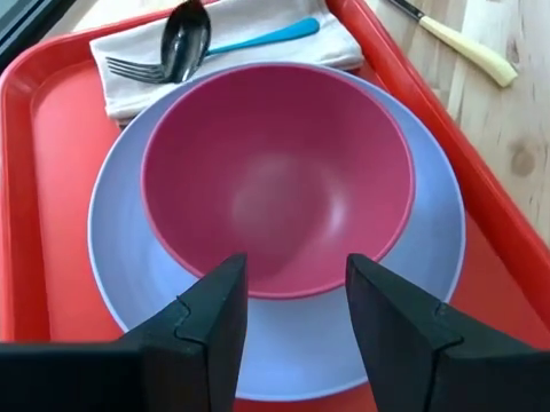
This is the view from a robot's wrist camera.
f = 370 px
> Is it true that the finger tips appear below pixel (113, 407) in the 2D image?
no
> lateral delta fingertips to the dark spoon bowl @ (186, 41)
0.086 meters left
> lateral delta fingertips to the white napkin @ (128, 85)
0.135 meters left
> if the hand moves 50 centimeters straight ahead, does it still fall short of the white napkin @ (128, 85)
no
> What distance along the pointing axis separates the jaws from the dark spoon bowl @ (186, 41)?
approx. 0.276 meters
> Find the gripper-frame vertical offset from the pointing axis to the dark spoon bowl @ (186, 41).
0.085 meters up
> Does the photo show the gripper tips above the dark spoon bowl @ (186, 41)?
no
